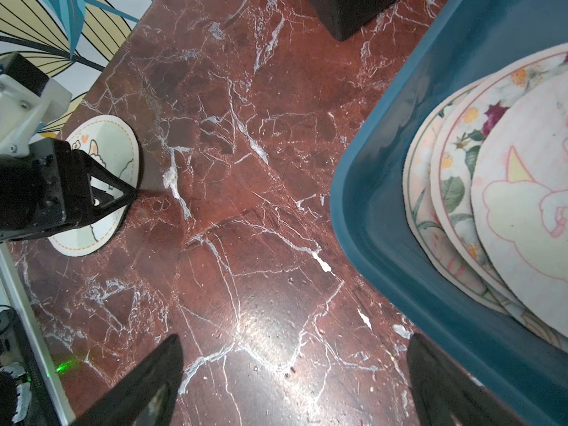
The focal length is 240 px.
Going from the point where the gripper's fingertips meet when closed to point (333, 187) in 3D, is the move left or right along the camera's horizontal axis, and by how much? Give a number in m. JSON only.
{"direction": "right", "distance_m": 0.026}

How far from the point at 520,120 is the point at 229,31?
306mm

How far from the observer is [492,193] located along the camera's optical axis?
0.521 ft

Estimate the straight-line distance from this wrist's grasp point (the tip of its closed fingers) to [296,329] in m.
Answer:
0.12

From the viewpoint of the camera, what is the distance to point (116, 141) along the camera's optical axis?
0.32 metres

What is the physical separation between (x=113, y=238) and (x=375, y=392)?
12.43 inches

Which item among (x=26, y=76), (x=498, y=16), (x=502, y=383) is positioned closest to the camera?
(x=502, y=383)

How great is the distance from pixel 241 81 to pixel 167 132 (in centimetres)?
10.9

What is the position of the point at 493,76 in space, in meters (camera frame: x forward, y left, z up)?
(0.175, -0.160, 0.097)

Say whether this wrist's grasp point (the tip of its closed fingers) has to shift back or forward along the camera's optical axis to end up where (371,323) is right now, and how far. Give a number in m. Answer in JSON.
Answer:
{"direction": "forward", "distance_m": 0.095}

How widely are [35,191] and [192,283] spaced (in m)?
0.14

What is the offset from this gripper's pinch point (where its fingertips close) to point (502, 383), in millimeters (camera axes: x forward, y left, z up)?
(6, -92, -20)

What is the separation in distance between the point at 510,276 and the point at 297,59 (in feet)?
0.84

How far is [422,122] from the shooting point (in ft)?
0.64

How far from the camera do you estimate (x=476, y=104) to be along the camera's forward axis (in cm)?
17.6

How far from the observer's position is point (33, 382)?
290 mm

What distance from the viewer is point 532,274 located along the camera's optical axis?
14.5 cm

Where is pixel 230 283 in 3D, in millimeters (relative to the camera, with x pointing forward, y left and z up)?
(238, 52, -64)

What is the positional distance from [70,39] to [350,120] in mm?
445

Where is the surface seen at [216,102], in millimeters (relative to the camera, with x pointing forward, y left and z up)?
(281, 78, 120)

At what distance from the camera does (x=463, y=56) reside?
0.611 feet

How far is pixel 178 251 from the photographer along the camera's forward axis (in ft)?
0.87

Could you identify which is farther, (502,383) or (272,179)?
(272,179)

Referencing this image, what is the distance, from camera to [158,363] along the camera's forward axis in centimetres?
8.1

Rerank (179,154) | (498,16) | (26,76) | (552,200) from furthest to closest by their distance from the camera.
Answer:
1. (179,154)
2. (26,76)
3. (498,16)
4. (552,200)

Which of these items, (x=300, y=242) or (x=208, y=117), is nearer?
(x=300, y=242)

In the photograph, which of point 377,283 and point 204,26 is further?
point 204,26
